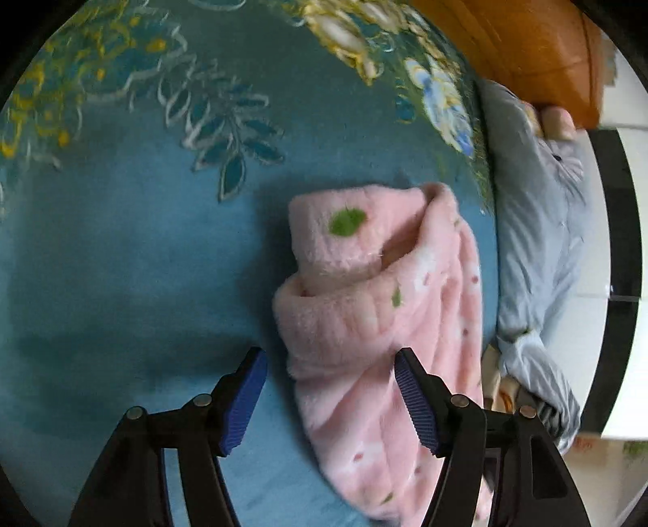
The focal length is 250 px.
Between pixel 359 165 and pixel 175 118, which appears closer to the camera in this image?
pixel 175 118

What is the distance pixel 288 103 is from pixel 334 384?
0.542 feet

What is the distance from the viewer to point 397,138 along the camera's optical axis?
0.632 ft

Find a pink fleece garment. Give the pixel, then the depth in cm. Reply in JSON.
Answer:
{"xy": [377, 308], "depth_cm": 10.5}

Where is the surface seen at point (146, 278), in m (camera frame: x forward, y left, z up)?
(0.088, 0.079, 0.002)

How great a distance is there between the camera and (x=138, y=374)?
0.277 ft

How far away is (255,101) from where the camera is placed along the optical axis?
112 mm

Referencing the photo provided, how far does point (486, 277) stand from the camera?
337 mm

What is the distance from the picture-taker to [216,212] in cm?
10.7

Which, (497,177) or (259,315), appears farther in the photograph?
(497,177)

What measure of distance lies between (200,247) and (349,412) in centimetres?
11.1

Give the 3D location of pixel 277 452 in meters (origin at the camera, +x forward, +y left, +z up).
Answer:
(0.129, 0.031, -0.105)

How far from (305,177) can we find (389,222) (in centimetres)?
5.5

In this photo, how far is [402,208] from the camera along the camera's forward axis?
13.3cm

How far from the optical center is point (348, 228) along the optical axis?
0.113 metres

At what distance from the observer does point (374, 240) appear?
0.118 meters

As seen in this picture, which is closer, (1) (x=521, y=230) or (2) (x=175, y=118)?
(2) (x=175, y=118)

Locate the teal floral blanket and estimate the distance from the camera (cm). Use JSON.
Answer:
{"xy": [122, 251], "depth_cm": 8.0}

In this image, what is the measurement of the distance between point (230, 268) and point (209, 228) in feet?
0.071
